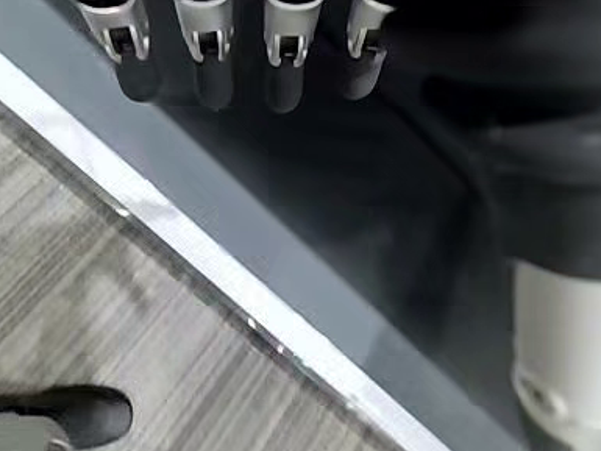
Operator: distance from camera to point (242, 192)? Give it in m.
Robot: Roughly 0.499 meters from the viewpoint.
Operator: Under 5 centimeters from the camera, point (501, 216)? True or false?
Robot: False
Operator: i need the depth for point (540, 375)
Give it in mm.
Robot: It's 77 millimeters away.
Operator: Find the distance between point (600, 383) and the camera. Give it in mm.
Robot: Close to 72 millimeters.
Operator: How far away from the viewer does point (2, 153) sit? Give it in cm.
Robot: Roughly 55.9 centimeters.
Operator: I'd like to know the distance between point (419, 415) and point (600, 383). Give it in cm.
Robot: That's roughly 52.7 centimeters.
